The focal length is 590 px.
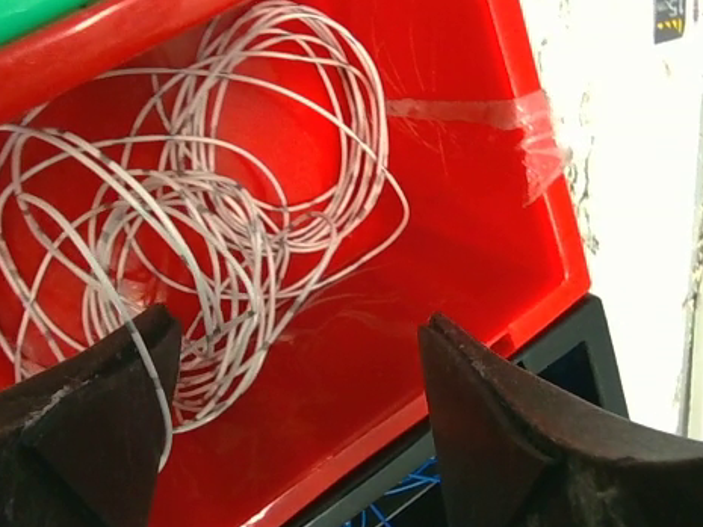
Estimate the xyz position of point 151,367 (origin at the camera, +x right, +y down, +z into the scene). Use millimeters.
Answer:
(-42, 22, 124)

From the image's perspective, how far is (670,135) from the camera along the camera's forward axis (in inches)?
11.16

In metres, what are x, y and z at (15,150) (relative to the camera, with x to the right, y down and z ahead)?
(-0.096, -0.032, 0.162)

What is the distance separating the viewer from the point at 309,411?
164 mm

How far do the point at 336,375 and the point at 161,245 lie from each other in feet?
0.23

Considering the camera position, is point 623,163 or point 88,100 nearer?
point 88,100

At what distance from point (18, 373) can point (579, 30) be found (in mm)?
242

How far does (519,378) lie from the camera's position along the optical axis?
3.90 inches

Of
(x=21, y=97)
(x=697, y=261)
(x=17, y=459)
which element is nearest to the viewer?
(x=17, y=459)

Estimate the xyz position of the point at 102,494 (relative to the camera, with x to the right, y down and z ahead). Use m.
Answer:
(-0.041, 0.038, 0.096)

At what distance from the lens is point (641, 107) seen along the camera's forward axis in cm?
27.0

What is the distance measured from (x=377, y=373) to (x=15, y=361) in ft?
0.36

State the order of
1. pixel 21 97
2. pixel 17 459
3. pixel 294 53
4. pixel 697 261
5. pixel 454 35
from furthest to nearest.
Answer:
pixel 697 261, pixel 294 53, pixel 454 35, pixel 21 97, pixel 17 459

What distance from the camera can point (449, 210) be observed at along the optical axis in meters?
0.19

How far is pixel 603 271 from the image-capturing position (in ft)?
0.95

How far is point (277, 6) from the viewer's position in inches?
6.97

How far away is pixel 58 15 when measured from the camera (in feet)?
0.31

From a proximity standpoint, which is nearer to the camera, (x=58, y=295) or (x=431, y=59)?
(x=431, y=59)

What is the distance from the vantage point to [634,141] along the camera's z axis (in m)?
0.27

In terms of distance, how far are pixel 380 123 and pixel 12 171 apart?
0.364 ft

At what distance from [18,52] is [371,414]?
11.3cm

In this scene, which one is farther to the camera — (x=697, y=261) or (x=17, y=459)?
(x=697, y=261)

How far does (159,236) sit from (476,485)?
129 mm
